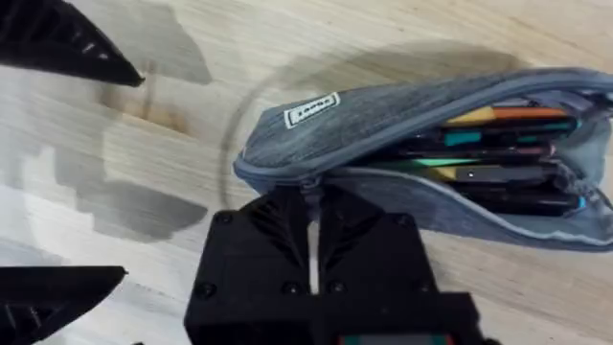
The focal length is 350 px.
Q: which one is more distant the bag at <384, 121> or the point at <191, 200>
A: point at <191, 200>
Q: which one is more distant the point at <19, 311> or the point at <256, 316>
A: point at <19, 311>
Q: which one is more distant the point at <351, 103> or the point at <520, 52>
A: point at <520, 52>
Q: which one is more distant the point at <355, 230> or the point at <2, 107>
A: point at <2, 107>
